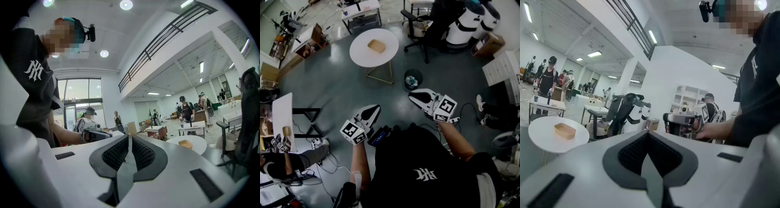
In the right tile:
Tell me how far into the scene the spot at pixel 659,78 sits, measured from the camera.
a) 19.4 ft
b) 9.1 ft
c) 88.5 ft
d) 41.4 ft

b)

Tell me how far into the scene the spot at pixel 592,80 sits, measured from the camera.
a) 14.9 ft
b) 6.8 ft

a)

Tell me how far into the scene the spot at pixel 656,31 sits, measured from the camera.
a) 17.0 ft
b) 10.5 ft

b)

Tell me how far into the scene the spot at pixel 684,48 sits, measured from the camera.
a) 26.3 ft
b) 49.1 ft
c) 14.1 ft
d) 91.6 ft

c)

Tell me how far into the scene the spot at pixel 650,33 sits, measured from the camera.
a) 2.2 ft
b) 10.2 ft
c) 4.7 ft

b)

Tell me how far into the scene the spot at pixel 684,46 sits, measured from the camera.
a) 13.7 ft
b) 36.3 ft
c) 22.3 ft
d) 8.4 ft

a)

